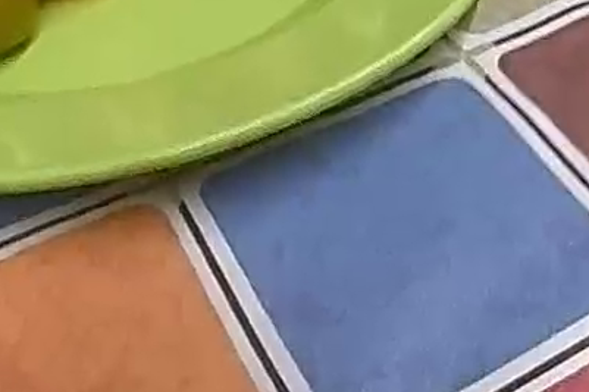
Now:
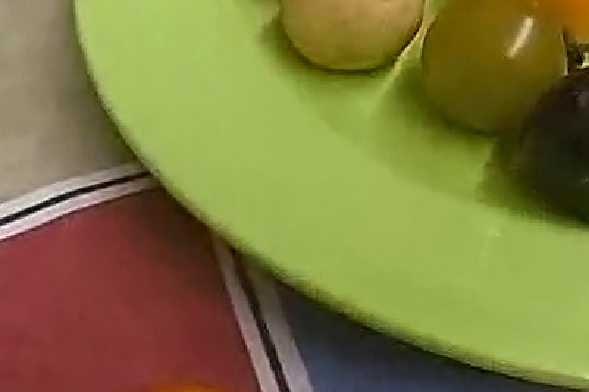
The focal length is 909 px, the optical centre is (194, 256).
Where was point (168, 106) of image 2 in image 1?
out of view
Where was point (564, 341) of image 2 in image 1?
out of view
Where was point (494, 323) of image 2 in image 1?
out of view
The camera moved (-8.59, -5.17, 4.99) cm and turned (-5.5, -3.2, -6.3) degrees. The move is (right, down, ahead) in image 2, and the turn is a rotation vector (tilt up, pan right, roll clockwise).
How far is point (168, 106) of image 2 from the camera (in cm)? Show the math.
Same point in image 1: out of view, so can't triangulate
Estimated depth ~ 16.4 cm
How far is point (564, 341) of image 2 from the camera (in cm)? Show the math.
Same point in image 1: out of view, so can't triangulate
Estimated depth ~ 12.5 cm
